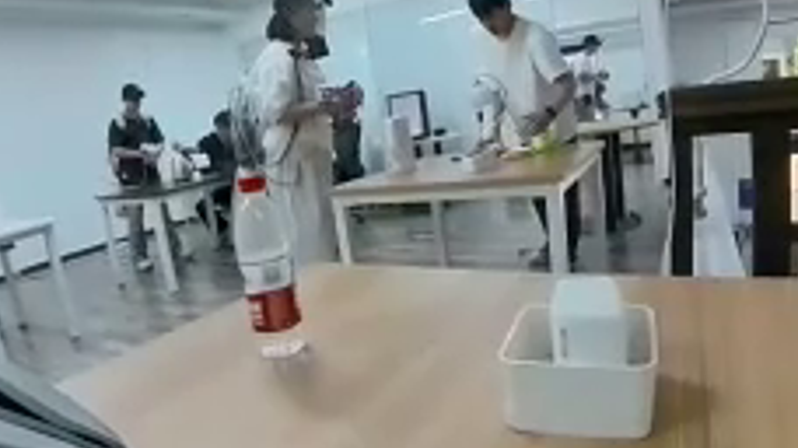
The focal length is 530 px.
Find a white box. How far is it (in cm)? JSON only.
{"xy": [544, 397], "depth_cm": 40.2}
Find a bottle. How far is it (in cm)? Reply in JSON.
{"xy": [257, 225], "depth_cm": 61.3}
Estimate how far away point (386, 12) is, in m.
5.461
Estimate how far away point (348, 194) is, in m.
2.078
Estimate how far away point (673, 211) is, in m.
0.798
